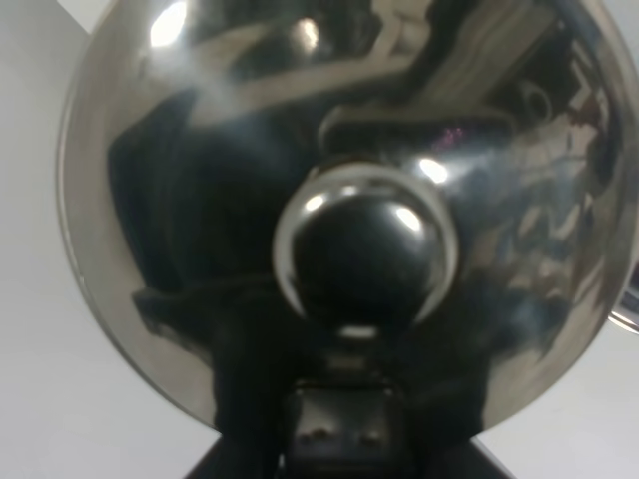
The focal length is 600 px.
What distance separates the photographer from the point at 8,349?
382mm

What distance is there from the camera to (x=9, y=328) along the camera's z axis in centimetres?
37.9

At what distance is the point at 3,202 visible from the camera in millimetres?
365

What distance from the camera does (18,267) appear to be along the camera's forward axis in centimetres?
37.5

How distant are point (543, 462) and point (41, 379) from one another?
0.35 m

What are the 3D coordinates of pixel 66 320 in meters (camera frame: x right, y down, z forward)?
(-0.163, 0.049, 0.385)

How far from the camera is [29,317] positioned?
384 millimetres

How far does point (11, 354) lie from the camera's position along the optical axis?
38.3 cm

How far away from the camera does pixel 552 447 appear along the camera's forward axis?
42.7 centimetres

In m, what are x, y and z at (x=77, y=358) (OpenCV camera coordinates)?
(-0.159, 0.074, 0.392)

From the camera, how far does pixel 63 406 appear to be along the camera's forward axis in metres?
0.40

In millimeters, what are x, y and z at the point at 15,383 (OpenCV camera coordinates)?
(-197, 89, 388)

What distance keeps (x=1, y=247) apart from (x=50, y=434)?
0.416 feet

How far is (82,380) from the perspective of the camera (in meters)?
0.39
